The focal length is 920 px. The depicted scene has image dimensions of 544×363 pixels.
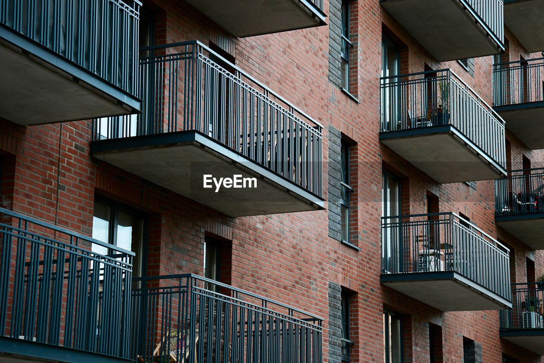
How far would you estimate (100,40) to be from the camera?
10.3 meters

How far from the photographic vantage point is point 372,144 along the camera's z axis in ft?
61.6

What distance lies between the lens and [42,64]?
9.11 metres

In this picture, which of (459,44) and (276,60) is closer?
(276,60)

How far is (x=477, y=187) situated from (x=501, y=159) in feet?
8.50

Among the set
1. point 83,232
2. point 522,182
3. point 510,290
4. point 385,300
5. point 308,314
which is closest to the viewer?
point 83,232

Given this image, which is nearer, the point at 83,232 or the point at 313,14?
the point at 83,232

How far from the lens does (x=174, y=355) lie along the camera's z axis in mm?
11203

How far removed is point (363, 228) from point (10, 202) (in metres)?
9.14

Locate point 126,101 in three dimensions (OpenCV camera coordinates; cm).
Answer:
(-162, -89, 1027)

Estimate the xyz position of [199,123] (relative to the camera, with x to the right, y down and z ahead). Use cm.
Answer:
(-94, -74, 1193)

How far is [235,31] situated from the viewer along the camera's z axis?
14.9 metres

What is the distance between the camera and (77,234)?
31.2 ft

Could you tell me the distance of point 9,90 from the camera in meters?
9.69

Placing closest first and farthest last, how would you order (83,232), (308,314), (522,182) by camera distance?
(83,232)
(308,314)
(522,182)

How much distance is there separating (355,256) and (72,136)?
309 inches

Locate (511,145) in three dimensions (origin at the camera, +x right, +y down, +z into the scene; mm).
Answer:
(6942, -1053, 26750)

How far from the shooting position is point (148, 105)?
12.2 m

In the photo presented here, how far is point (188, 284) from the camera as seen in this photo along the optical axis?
36.9ft

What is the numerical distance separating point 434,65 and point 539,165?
8309 mm

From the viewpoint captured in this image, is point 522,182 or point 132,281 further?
point 522,182

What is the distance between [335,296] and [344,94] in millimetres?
3961

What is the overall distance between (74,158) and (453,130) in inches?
384
